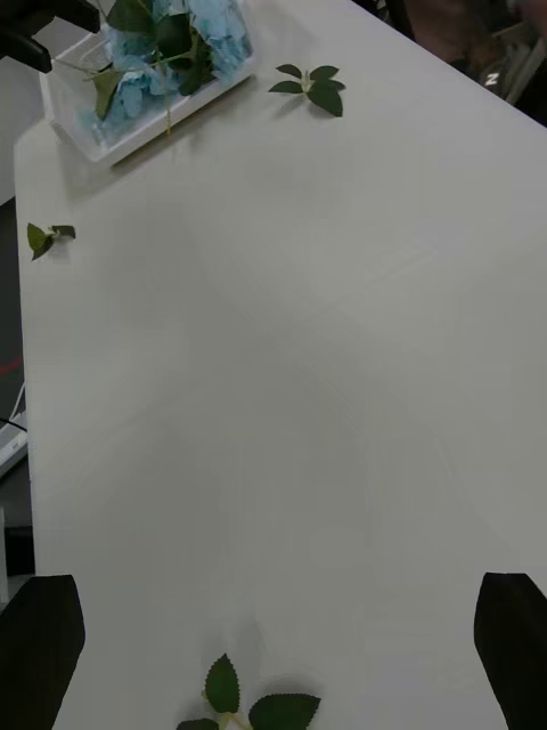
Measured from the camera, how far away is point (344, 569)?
0.372 meters

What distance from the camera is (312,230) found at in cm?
55.8

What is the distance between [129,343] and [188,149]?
14.62 inches

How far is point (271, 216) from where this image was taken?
1.958 feet

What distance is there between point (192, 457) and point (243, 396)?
0.085 meters

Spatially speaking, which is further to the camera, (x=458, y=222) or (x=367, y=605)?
(x=458, y=222)

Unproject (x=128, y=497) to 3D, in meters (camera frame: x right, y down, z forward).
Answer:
(-0.150, 0.142, 0.482)

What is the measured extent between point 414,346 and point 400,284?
7.7cm

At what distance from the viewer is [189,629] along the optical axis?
39.6 cm

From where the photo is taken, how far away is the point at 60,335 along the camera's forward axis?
64.9 centimetres

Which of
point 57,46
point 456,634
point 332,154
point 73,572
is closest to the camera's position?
point 456,634

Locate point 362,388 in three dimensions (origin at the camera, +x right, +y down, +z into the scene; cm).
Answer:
(9.3, 2.1, 43.9)

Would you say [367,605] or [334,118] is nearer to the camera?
[367,605]

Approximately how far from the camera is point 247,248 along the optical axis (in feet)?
1.927

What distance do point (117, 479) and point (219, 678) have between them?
234mm

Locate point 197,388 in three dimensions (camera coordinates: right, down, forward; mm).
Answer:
(-80, 25, 513)

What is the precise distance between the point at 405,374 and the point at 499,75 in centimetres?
126.8

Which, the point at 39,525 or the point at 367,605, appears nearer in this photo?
the point at 367,605

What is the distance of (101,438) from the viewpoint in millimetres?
533

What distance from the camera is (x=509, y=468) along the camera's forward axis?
0.360m

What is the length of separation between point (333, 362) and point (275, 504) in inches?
6.05

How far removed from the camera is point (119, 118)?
0.830 meters

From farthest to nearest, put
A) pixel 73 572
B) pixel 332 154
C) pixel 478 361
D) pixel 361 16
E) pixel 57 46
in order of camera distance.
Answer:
pixel 57 46 → pixel 361 16 → pixel 332 154 → pixel 73 572 → pixel 478 361
